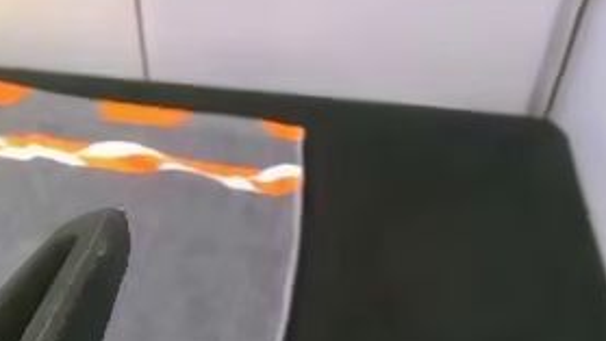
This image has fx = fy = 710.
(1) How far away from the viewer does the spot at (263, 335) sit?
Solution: Roughly 49 cm.
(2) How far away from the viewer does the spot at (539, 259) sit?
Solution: Roughly 57 cm.
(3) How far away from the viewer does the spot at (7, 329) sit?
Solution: Roughly 9 cm.
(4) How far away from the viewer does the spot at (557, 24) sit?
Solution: Roughly 69 cm.
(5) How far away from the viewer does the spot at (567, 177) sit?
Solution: Roughly 66 cm.
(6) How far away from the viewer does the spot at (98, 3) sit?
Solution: Roughly 72 cm.
